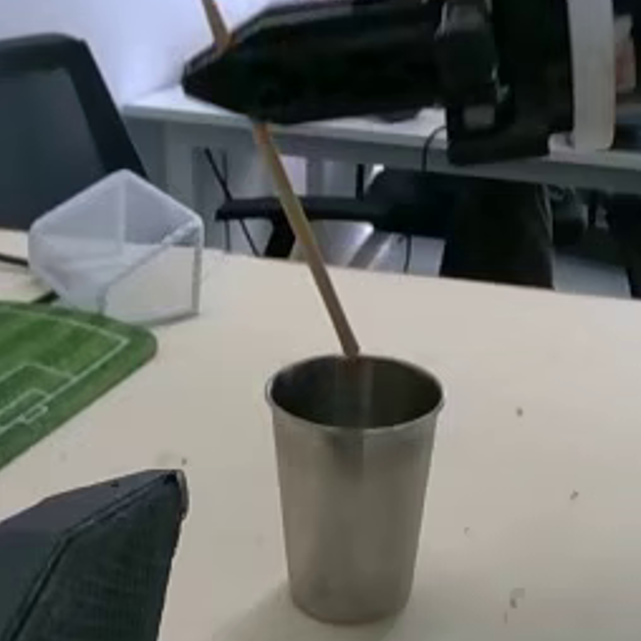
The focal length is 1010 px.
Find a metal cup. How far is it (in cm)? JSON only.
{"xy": [321, 460], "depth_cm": 32.5}
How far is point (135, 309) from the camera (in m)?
0.60
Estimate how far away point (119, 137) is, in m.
1.26
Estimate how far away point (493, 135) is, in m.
0.26
